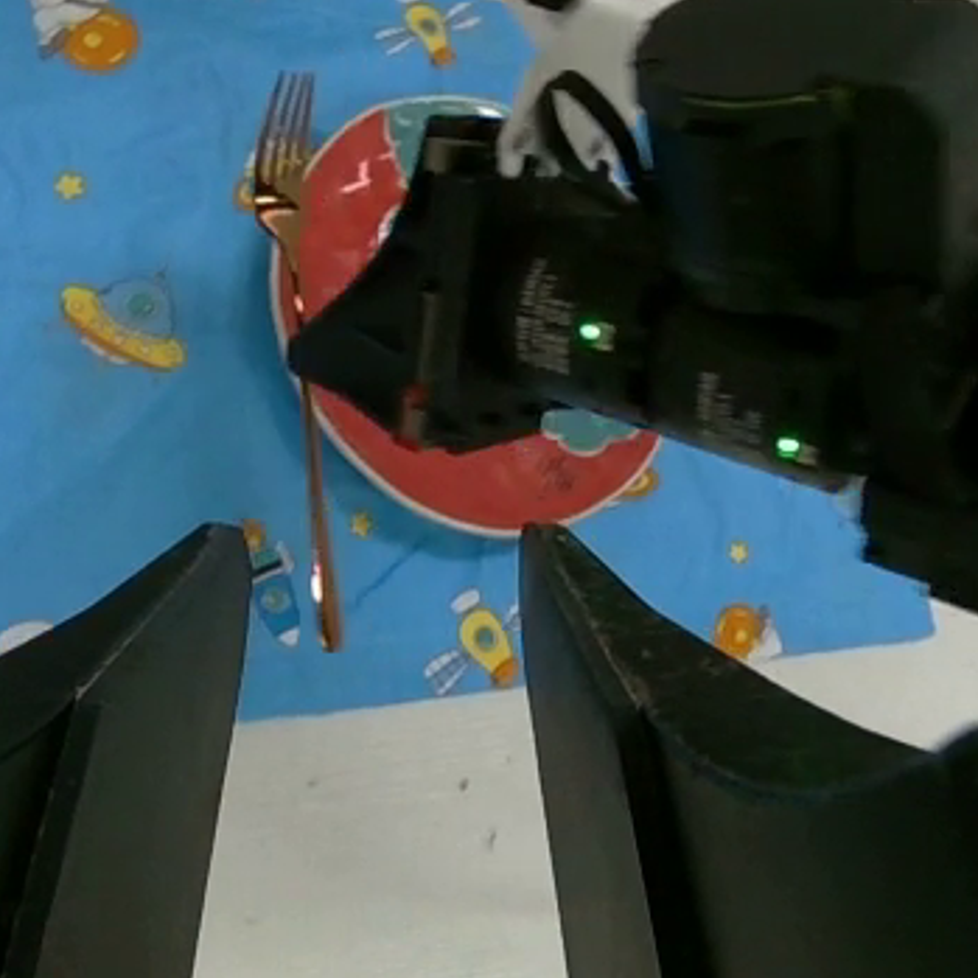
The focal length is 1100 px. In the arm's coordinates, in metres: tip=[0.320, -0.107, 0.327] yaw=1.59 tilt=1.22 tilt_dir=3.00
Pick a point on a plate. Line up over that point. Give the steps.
Plate: pixel (559, 474)
Going straight down, the gripper lands at: (68, 682)
Gap right in the image ≈ 0.213 m
Gap up in the image ≈ 0.100 m
Image right, in the arm's axes = (cos(yaw), sin(yaw)) = (cos(1.59), sin(1.59)) = (-0.019, 1.000)
Image up, in the arm's axes = (-sin(yaw), cos(yaw)) = (-1.000, -0.019)
Move = gap right · image right + gap up · image up = 0.213 · (-0.019, 1.000) + 0.100 · (-1.000, -0.019) = (-0.104, 0.211) m
New position = tip + move = (0.320, -0.107) + (-0.104, 0.211) = (0.216, 0.104) m
Distance to move = √((-0.104)² + 0.211²) = 0.235 m
Lined up before the move (within 0.02 m)? 0.235 ≥ 0.02, so no
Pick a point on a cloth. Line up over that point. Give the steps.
Cloth: pixel (71, 390)
Going straight down, the gripper lands at: (68, 682)
Gap right in the image ≈ -0.009 m
Gap up in the image ≈ 0.116 m
Image right, in the arm's axes = (cos(yaw), sin(yaw)) = (cos(1.59), sin(1.59)) = (-0.019, 1.000)
Image up, in the arm's axes = (-sin(yaw), cos(yaw)) = (-1.000, -0.019)
Move = gap right · image right + gap up · image up = -0.009 · (-0.019, 1.000) + 0.116 · (-1.000, -0.019) = (-0.116, -0.011) m
New position = tip + move = (0.320, -0.107) + (-0.116, -0.011) = (0.204, -0.118) m
Distance to move = √((-0.116)² + (-0.011)²) = 0.117 m
Lined up before the move (within 0.02 m)? 0.117 ≥ 0.02, so no
